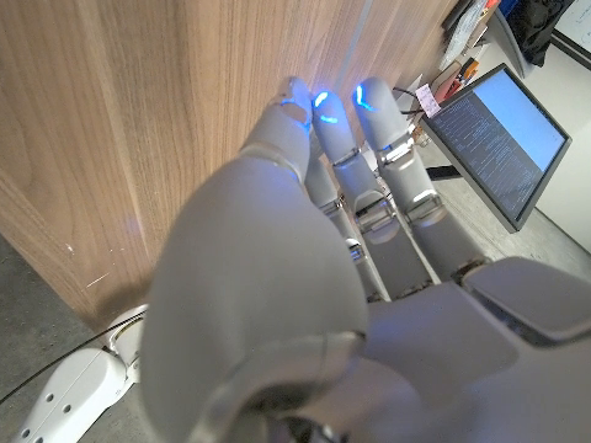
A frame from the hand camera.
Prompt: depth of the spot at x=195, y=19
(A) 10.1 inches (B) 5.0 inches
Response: A

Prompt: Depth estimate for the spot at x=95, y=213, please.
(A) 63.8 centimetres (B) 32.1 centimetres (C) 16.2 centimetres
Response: B

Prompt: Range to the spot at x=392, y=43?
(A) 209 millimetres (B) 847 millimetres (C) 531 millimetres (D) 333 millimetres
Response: C

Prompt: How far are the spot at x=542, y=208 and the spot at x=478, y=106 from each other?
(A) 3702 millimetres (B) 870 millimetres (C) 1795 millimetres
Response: C

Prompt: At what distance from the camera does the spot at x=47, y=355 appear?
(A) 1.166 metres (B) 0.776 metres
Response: B

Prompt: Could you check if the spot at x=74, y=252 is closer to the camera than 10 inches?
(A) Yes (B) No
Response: B

